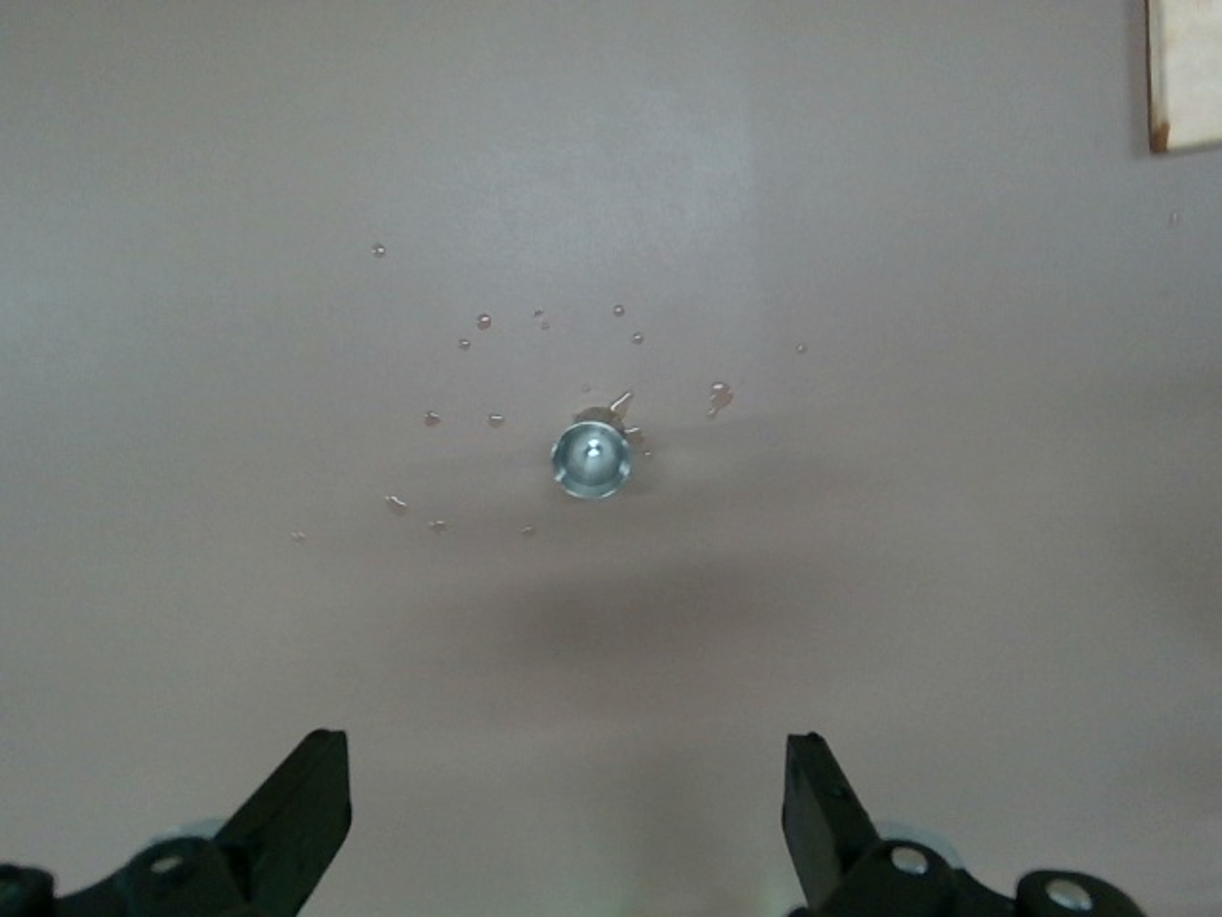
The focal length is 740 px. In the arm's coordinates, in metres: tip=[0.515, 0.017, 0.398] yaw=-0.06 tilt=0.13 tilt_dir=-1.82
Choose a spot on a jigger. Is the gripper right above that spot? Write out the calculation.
Jigger: pixel (594, 461)
Where the gripper would land: (613, 460)
Offset right in the image ≈ -0.011 m
Offset up in the image ≈ -0.001 m
Image right, in the arm's axes = (cos(yaw), sin(yaw)) = (cos(-0.06), sin(-0.06)) = (0.998, -0.060)
Image up, in the arm's axes = (-sin(yaw), cos(yaw)) = (0.060, 0.998)
Move = offset right * image right + offset up * image up = -0.011 * (0.998, -0.060) + (-0.001) * (0.060, 0.998) = (-0.011, 0.000) m
Goal = tip + move = (0.515, 0.017) + (-0.011, 0.000) = (0.504, 0.017) m
Length of the move = sqrt((-0.011)^2 + 0.000^2) = 0.011 m
Lined up (within 0.02 m)? 0.011 < 0.02, so yes
